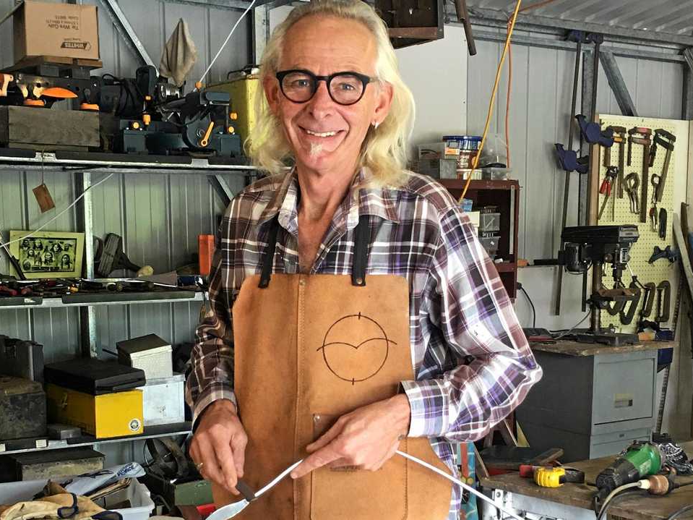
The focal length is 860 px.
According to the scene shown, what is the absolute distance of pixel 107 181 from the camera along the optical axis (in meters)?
4.11

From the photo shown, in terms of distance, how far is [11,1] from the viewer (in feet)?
12.5

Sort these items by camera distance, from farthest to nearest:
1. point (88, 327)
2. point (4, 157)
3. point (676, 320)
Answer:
point (676, 320) > point (88, 327) > point (4, 157)

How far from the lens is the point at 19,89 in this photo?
3.36m

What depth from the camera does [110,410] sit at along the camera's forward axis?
351 cm

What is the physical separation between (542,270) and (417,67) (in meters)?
1.66

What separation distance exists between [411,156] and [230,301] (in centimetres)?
336

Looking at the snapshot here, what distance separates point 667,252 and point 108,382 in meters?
4.07

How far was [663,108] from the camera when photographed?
6275 millimetres

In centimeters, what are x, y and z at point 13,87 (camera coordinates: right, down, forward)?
(-131, -67, 336)

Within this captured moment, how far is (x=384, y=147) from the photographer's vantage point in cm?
148

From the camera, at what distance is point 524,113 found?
5550mm

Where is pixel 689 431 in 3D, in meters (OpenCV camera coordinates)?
(2.46, 1.23, 6.21)

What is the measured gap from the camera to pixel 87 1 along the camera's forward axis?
13.3 ft

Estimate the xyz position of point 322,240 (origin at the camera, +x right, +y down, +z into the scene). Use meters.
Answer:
(-0.04, -0.03, 1.42)

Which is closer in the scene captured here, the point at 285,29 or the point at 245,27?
the point at 285,29

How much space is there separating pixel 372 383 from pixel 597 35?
16.4 feet

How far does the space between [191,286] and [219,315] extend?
2325mm

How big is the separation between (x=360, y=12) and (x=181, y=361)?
9.60 feet

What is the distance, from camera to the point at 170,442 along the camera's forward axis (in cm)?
400

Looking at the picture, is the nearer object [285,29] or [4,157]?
[285,29]

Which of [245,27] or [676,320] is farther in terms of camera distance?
[676,320]

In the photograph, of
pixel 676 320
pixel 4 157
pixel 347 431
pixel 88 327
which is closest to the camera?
pixel 347 431
